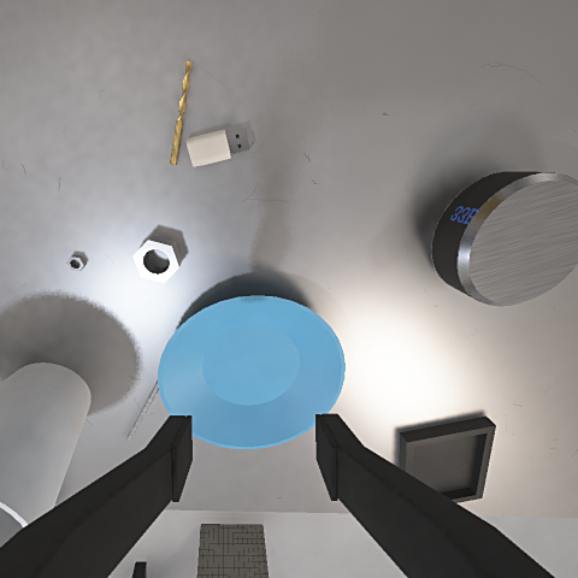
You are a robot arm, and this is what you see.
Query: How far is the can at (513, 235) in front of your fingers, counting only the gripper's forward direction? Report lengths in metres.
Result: Around 0.051 metres.
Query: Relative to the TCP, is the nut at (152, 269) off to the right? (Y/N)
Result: N.
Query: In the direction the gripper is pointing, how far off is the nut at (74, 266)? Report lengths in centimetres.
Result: Around 6.8 centimetres.
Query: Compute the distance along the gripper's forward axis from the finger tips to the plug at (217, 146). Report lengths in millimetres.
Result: Around 44 millimetres.
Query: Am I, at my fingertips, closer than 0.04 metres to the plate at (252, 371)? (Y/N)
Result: N.
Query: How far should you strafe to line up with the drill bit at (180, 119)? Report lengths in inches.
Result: Left by 1.7 inches.
